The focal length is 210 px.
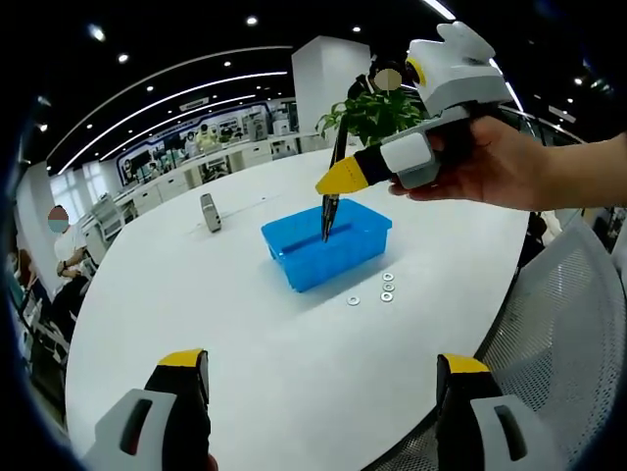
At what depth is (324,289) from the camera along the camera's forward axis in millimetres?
268

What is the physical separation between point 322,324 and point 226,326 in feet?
0.404

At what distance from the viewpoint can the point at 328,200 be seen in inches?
6.91

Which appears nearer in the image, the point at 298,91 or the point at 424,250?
the point at 424,250

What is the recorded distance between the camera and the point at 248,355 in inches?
7.78

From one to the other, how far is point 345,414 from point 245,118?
6.114 metres

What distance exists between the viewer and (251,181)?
0.743 m

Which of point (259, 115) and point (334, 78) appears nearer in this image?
point (334, 78)

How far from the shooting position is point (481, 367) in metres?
0.068

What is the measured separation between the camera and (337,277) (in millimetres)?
285

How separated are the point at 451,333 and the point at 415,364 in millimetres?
60

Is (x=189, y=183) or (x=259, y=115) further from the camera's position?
(x=259, y=115)

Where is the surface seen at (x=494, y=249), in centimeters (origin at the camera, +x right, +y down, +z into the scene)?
(31.8, -0.8, 29.2)

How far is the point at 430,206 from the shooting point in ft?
1.440

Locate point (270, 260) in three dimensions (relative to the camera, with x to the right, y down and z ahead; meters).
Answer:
(-0.089, 0.011, 0.330)

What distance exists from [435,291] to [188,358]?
271mm

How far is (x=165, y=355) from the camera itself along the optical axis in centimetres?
18.8

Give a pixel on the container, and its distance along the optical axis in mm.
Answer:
[338, 250], 259 mm

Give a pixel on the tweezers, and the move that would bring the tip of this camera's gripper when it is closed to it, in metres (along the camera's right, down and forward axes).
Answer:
[330,206], offset (0.001, -0.100, 0.063)
